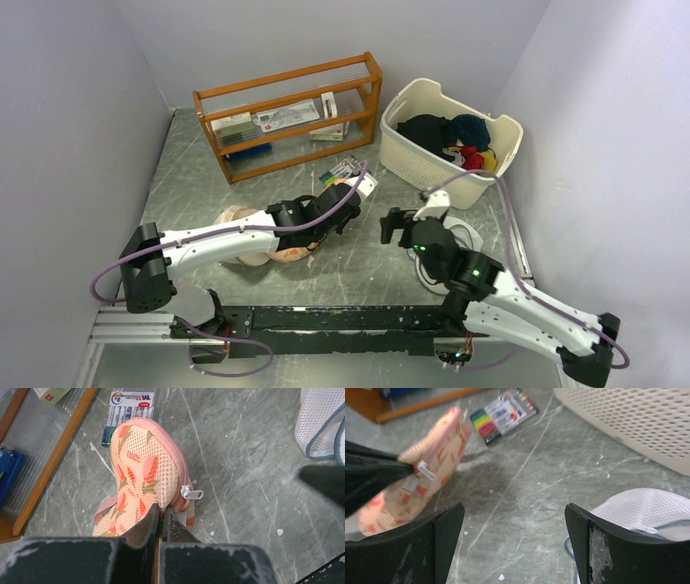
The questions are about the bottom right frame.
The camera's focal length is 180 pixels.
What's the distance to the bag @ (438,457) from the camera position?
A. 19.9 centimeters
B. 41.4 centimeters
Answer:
A
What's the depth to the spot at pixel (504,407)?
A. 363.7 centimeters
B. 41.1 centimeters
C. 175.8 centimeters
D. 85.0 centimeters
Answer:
B
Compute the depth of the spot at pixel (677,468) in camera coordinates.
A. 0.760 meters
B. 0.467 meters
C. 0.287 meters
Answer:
C
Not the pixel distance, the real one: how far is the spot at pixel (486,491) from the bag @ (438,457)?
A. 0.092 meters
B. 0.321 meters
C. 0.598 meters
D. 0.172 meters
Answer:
D
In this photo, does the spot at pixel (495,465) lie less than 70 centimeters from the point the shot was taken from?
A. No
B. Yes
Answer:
B
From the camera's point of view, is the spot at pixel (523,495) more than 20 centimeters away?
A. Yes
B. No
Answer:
A
